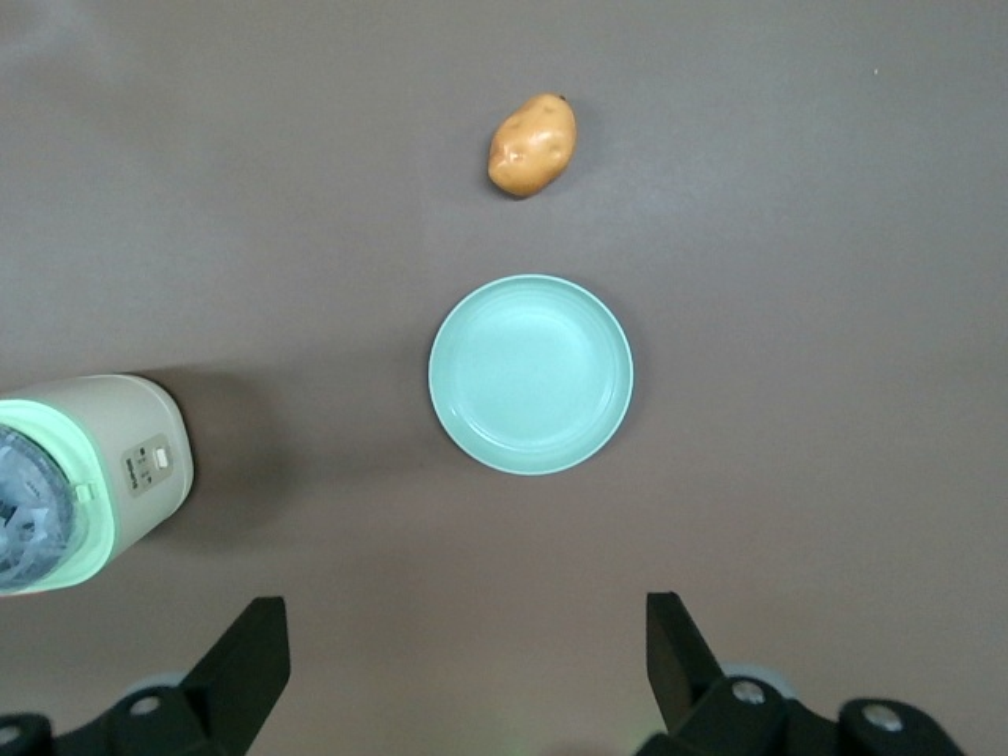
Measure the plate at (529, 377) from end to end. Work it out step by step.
Real span ≈ 19.9 cm
Endpoints: (429, 374), (632, 374)
Span in the image = 632 − 429 = 203 px
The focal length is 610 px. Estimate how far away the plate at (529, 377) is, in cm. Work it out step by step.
Depth = focal length × real span / span in the image = 610 × 19.9 / 203 = 59.8 cm
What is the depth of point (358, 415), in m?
0.63
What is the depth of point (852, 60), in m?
0.55
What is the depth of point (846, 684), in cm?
67.1
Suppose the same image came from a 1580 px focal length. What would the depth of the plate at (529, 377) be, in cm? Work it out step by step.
Depth = focal length × real span / span in the image = 1580 × 19.9 / 203 = 154.9 cm
